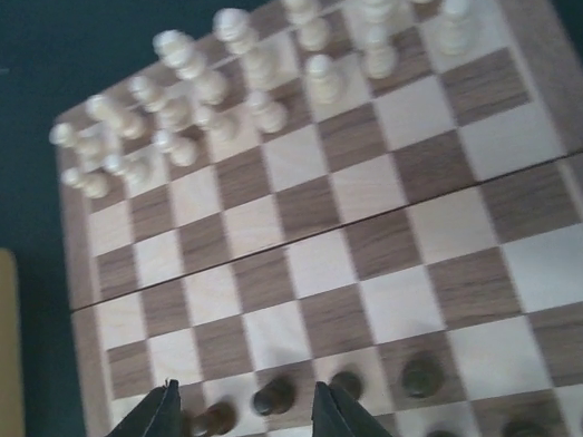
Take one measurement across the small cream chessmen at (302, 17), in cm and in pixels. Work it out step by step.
Physical size ≈ 1.5 cm
Opposite edges: (291, 22), (320, 11)
Size in the image = sqrt((320 - 291)^2 + (22 - 11)^2) = 31 px
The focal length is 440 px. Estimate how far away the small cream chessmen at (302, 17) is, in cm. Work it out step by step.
Distance from the camera = focal length * physical size / size in the image = 440 * 1.5 / 31 = 21.3 cm
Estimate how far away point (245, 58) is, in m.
0.230
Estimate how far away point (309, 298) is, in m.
0.215
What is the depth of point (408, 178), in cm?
20.3
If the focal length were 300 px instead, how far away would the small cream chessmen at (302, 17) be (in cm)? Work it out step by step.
Distance from the camera = focal length * physical size / size in the image = 300 * 1.5 / 31 = 14.5 cm
